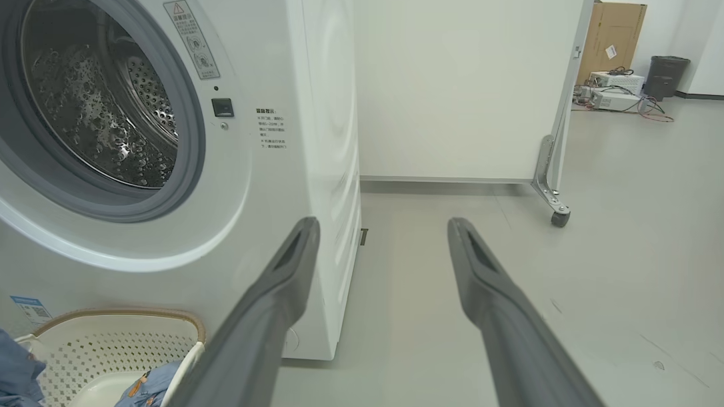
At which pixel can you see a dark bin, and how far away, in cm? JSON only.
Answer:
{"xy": [667, 75], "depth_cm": 229.5}

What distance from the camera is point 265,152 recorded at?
38.3cm

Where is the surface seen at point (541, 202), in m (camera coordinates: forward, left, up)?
(1.068, -0.596, 0.006)

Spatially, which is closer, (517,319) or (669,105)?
(517,319)

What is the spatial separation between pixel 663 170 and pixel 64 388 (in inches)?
75.24

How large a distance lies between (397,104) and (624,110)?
1.999 meters

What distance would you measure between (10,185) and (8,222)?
0.191 feet

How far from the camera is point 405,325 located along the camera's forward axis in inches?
25.57

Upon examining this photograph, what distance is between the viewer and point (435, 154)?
1.029m

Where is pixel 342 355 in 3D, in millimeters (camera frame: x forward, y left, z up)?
(593, 37, -283)

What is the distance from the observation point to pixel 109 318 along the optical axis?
1.705 feet

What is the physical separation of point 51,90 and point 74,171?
0.123 meters

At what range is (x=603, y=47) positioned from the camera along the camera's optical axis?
2524 millimetres

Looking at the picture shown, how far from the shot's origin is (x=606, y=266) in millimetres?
781

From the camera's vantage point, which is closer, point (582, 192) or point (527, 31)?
point (527, 31)

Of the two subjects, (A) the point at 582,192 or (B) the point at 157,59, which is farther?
(A) the point at 582,192

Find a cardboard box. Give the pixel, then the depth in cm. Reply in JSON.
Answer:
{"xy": [612, 30], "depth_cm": 246.3}

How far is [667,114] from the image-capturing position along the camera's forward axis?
2.013 meters

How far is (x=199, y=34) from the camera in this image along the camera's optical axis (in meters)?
0.347
